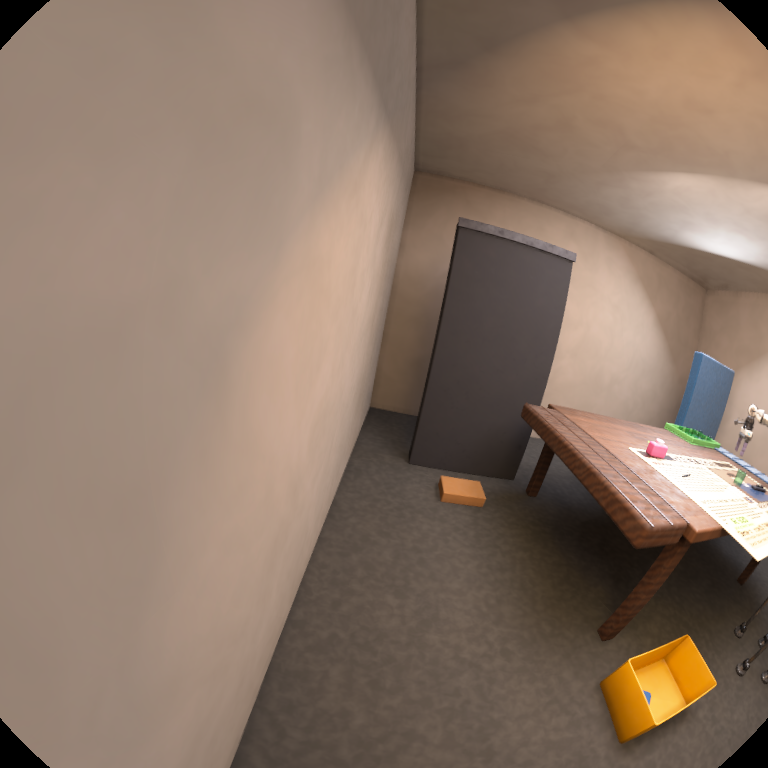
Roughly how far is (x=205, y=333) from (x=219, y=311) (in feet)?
0.114

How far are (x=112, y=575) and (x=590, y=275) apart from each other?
403.6 cm

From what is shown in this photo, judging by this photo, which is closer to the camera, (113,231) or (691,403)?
(113,231)

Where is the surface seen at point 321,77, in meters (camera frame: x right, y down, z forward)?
(-0.107, -0.526, 0.330)

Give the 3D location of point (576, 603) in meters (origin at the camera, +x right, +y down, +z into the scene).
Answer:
(0.973, 1.109, 1.052)

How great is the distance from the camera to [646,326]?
114.01 inches

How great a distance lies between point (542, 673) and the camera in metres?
0.700

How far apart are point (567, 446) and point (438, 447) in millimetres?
1126

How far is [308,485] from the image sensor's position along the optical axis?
996 millimetres

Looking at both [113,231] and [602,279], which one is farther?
[602,279]

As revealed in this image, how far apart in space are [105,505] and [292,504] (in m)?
0.694

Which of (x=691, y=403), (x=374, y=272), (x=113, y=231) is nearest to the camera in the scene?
(x=113, y=231)

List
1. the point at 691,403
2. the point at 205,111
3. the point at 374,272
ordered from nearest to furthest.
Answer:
the point at 205,111
the point at 374,272
the point at 691,403

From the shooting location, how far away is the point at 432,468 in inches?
90.98

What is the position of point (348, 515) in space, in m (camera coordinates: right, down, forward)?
(-0.199, 0.738, 1.607)

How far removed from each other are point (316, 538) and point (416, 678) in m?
0.814

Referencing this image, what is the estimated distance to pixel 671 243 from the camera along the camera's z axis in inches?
82.78

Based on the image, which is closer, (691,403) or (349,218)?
(349,218)

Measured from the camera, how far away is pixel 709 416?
201.7cm

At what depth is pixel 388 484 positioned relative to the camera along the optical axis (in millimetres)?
1994

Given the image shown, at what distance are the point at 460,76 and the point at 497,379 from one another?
6.850 ft

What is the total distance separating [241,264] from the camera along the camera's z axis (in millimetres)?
341

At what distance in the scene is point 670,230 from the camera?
1.876m
